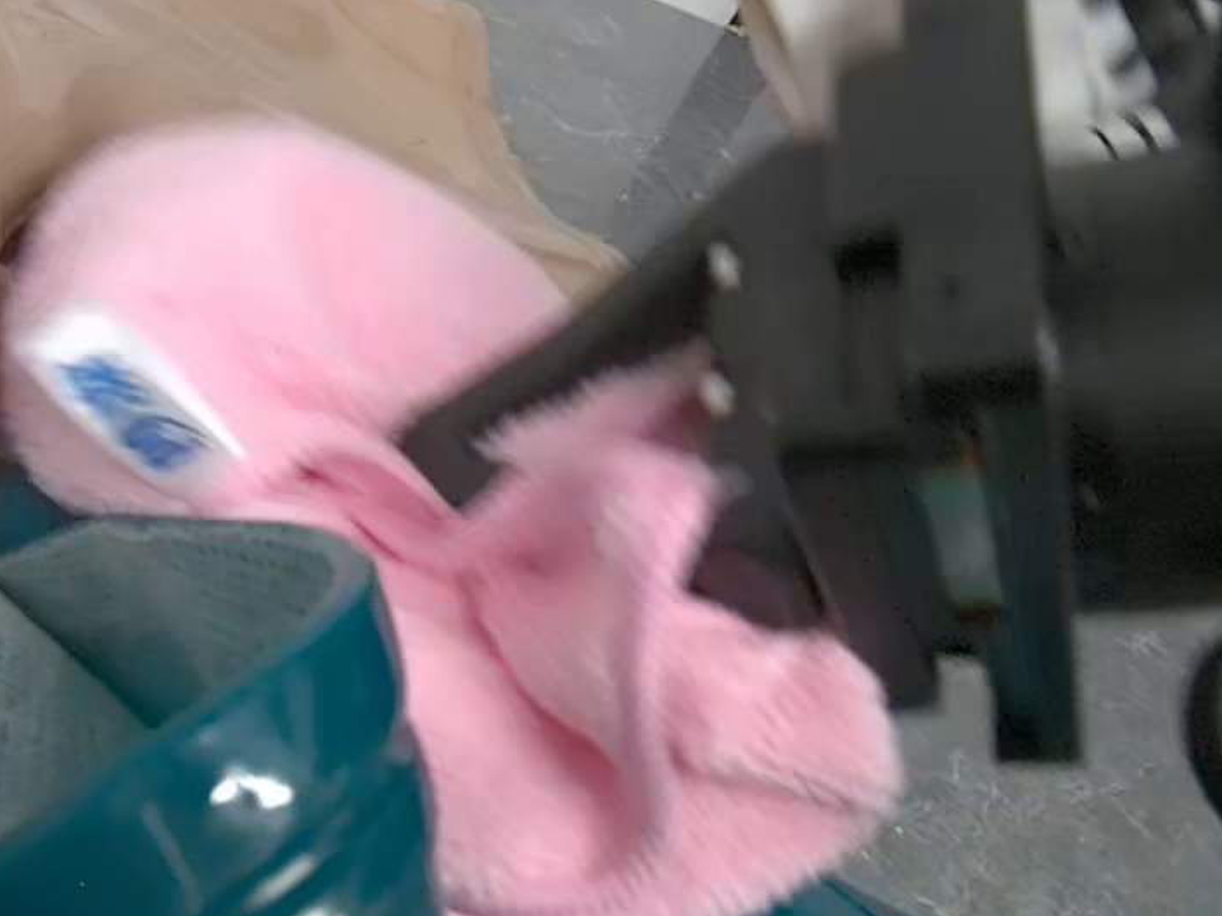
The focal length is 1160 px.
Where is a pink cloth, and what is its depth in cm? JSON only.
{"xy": [248, 291], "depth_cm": 19.2}
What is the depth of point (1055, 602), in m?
0.125
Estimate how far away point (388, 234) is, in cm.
20.8
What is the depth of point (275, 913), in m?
0.067
